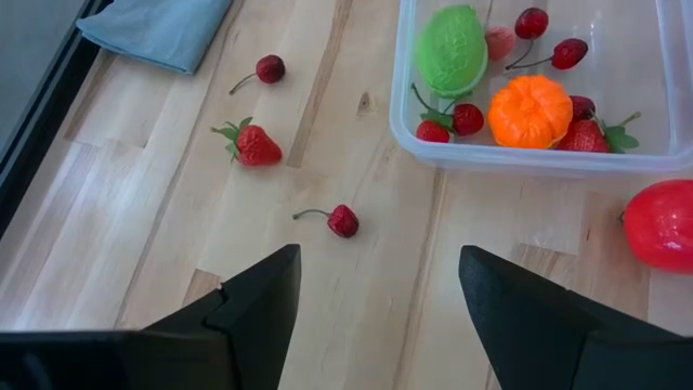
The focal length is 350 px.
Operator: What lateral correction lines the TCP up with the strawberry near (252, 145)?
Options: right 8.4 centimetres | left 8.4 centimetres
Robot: left 8.4 centimetres
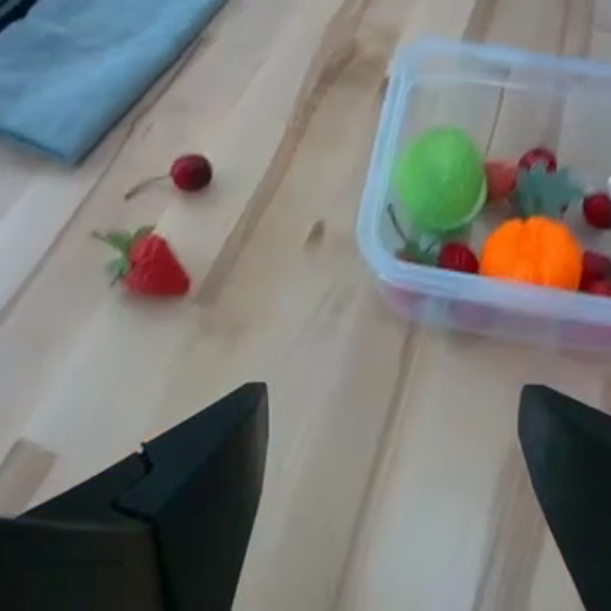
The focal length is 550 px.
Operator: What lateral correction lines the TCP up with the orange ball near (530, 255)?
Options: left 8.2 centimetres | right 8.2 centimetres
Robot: right 8.2 centimetres
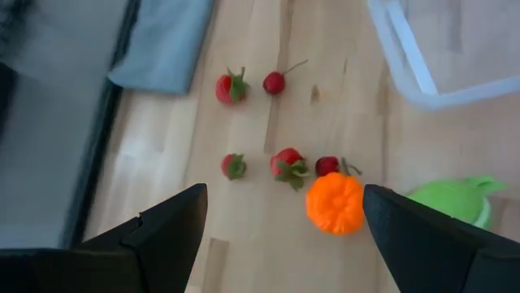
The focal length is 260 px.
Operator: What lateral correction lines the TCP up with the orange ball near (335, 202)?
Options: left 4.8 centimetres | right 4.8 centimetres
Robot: right 4.8 centimetres
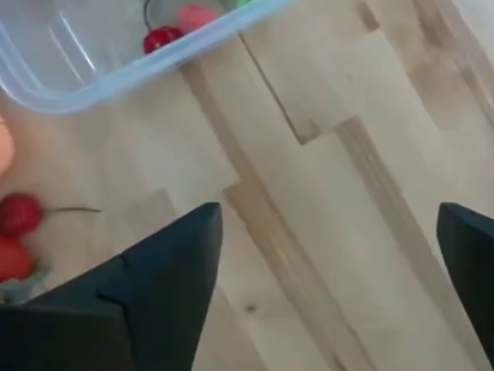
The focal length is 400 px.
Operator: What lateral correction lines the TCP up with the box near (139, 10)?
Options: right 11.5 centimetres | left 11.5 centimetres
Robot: left 11.5 centimetres
